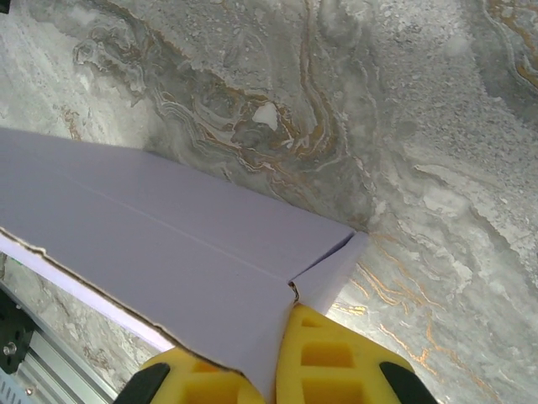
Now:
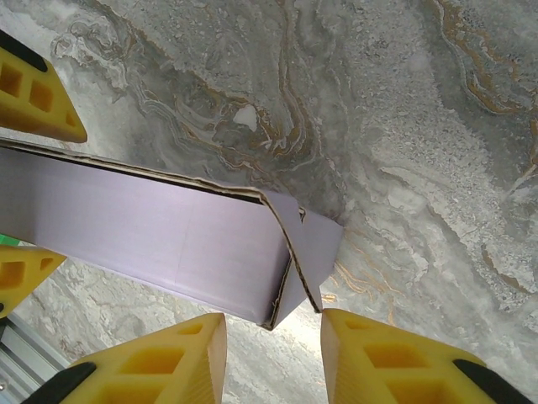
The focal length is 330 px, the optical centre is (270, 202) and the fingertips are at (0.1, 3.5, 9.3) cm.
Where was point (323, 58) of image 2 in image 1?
[348, 48]
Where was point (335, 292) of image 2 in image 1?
[366, 304]
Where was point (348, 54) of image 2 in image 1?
[376, 42]
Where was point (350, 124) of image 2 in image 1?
[379, 118]
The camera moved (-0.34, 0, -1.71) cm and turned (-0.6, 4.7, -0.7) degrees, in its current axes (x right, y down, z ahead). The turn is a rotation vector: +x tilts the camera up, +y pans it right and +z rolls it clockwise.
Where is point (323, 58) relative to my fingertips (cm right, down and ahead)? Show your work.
Same point in image 1: (348, 48)
Lens distortion: small
Without the rotation = (348, 48) rotated by (0.6, -4.7, 0.7) degrees = (322, 47)
Shift in y = 47 - 58 = -11 px
Pixels from centre = 47 - 202 = -155 px
Depth = (focal length * move down - pixels from centre * move ahead) / shift = (330 * 0 - (-155) * (-1.71)) / (-11) = (0 - 265.05) / (-11) = -265.05 / (-11) = 24.1 cm
Right of the camera = (x - centre x) * depth / focal length = (323 - 270) * 24.1 / 330 = 3.9 cm
Down from the camera = (y - centre y) * depth / focal length = (58 - 202) * 24.1 / 330 = -10.5 cm
From the fingertips = (right, down, depth) - fingertips = (3.9, -10.5, 24.1) - (0.1, 3.5, 9.3) = (3.8, -14.0, 14.8) cm
Between the fingers? no
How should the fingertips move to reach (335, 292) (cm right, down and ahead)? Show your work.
Same point in image 1: (366, 304)
Lens distortion: small
Without the rotation = (366, 304) rotated by (0.6, -4.7, 0.7) degrees = (336, 299)
Shift in y = 299 - 292 = 7 px, too small to triangulate
Depth: about 24.1 cm
Right of the camera = (x - centre x) * depth / focal length = (335 - 270) * 24.1 / 330 = 4.7 cm
Down from the camera = (y - centre y) * depth / focal length = (292 - 202) * 24.1 / 330 = 6.6 cm
From the fingertips = (right, down, depth) - fingertips = (4.7, 6.6, 24.1) - (0.1, 3.5, 9.3) = (4.6, 3.1, 14.8) cm
Between the fingers? no
